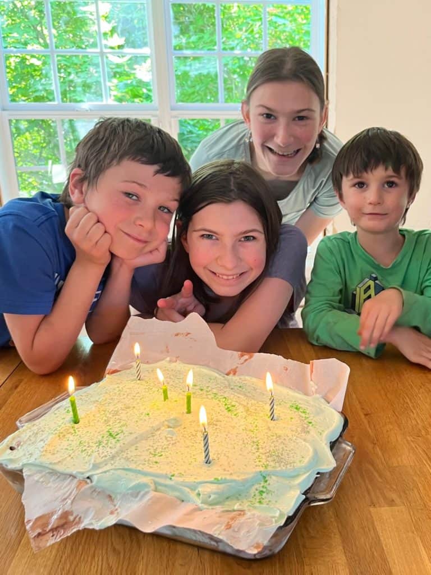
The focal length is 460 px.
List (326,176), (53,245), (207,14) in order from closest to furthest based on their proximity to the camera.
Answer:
1. (53,245)
2. (326,176)
3. (207,14)

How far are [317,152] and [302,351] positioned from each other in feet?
2.53

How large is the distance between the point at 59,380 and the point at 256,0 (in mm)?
3115

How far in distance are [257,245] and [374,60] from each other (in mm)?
2587

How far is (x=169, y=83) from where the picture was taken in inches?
124

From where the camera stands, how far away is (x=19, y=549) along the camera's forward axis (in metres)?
0.53

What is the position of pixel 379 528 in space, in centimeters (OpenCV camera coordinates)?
(20, 29, 55)

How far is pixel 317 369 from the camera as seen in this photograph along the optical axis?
81 centimetres

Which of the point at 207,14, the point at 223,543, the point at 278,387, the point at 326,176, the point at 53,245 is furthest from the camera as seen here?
the point at 207,14

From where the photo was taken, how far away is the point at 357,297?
1152mm

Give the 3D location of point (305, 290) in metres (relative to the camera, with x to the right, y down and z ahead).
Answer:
(0.23, 0.01, 1.19)

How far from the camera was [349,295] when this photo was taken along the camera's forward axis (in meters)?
1.17

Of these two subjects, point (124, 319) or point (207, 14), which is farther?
point (207, 14)

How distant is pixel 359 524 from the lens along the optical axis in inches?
21.8

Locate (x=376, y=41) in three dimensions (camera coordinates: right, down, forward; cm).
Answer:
(104, -160, 298)

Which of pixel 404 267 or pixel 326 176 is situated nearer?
pixel 404 267

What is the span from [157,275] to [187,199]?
9.2 inches

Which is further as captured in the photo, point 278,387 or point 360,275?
point 360,275

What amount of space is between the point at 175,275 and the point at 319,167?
69 cm

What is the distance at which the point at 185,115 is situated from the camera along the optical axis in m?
3.21

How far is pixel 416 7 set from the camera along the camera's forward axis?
290cm

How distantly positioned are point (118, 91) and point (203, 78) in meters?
0.60

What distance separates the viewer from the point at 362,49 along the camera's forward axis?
9.80ft
